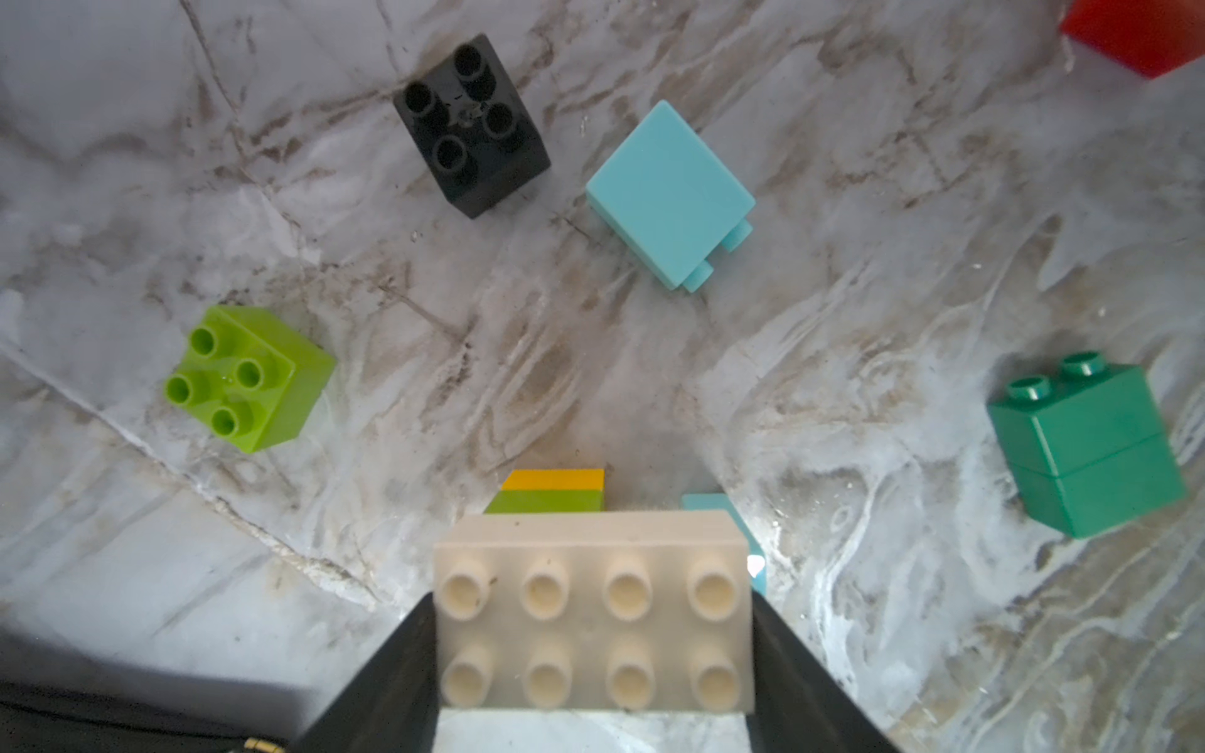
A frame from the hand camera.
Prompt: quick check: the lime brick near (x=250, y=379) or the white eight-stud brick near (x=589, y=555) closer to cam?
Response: white eight-stud brick

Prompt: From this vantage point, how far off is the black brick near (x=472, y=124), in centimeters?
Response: 11.9

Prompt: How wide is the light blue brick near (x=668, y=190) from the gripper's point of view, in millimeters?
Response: 39

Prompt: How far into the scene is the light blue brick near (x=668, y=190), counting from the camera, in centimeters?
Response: 12.0

